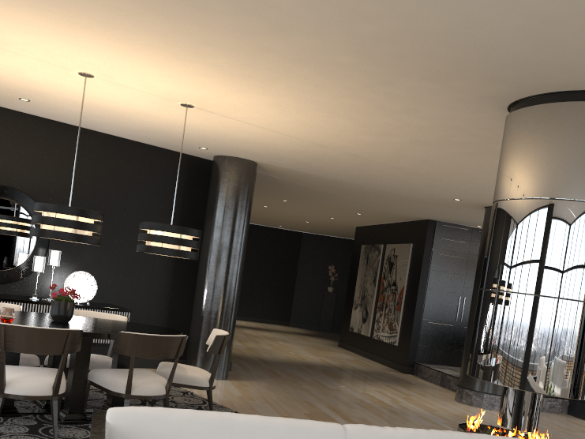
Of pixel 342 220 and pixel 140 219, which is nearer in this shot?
pixel 140 219

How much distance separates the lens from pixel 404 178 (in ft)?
27.6

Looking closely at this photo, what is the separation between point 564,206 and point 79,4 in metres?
3.06

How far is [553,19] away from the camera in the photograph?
3.36 meters

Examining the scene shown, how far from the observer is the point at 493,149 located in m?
6.18

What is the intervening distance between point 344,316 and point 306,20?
39.8ft

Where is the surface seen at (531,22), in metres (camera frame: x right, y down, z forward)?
(1.14, -0.92, 3.44)

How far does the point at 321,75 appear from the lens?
480 centimetres

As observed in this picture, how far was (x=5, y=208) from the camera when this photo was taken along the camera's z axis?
7659 millimetres

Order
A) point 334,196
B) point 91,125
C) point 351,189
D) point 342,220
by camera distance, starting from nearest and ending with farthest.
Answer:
1. point 91,125
2. point 351,189
3. point 334,196
4. point 342,220

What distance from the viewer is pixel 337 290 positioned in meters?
19.9

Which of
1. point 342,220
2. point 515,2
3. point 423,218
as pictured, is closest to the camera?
point 515,2

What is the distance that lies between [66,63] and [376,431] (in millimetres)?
3931

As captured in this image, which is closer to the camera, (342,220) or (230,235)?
(230,235)

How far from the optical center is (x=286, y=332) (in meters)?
17.4

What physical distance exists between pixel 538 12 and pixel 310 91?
2150mm

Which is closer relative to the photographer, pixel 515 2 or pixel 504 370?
pixel 515 2

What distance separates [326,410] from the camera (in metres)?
7.38

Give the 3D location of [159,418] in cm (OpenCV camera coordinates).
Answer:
(-51, 76, 261)

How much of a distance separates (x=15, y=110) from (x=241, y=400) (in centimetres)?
393

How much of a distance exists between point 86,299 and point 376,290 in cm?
742

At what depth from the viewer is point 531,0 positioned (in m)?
3.21

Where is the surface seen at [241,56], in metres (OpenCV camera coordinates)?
(-0.32, -1.03, 4.66)
